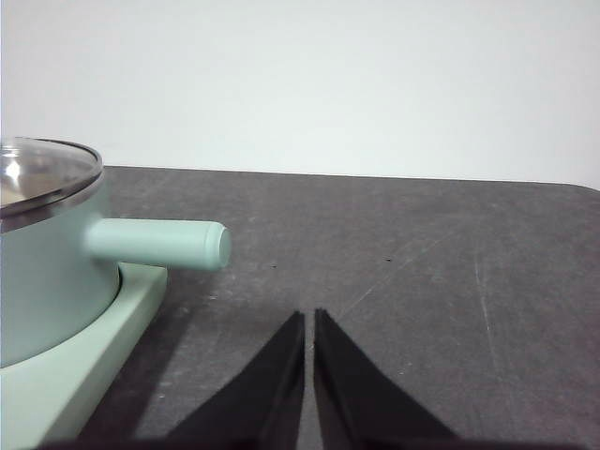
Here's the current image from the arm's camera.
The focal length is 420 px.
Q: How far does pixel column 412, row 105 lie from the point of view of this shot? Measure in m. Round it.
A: 0.68 metres
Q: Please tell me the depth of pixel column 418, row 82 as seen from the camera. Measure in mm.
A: 666 millimetres
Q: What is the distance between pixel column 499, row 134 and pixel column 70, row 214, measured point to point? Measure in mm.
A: 651 millimetres
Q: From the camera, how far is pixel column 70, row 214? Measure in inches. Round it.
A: 10 inches
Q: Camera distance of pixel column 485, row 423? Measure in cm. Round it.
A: 28 centimetres
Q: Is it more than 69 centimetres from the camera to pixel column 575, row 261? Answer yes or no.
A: no
